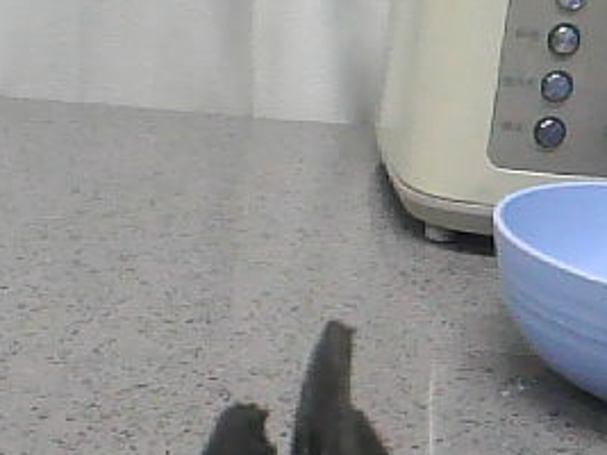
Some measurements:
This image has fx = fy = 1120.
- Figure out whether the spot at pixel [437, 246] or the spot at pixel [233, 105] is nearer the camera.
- the spot at pixel [437, 246]
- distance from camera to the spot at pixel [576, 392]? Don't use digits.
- thirty-nine centimetres
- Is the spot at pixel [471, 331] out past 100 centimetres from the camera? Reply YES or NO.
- NO
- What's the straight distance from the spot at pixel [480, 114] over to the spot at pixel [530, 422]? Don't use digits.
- seventeen centimetres
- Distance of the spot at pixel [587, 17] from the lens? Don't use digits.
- forty-eight centimetres
